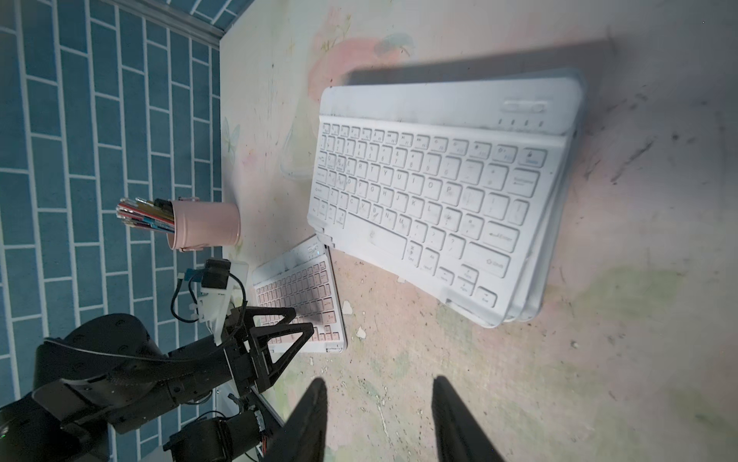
- Estimate the camera's range to point (x=536, y=293). Report lengths in centimeters. No need to be exact.
- I'd estimate 18 centimeters.
- Of the two, point (x=432, y=250) and point (x=296, y=288), which one is farther back?
- It would be point (x=296, y=288).
- How much distance separates the camera from point (x=226, y=300)? Report lengths in centimeters. No need to be exact.
- Looks like 29 centimeters.
- Do you think point (x=541, y=63) or point (x=414, y=318) is closer to the camera?
- Point (x=541, y=63), I think.
- i need the depth for point (x=549, y=274)
Report lengths in centimeters. No need to be exact.
- 18 centimeters, roughly.
- Let me check the distance from point (x=432, y=250) to point (x=414, y=318). Report lengths in centimeters. No need to be exact.
- My estimate is 8 centimeters.
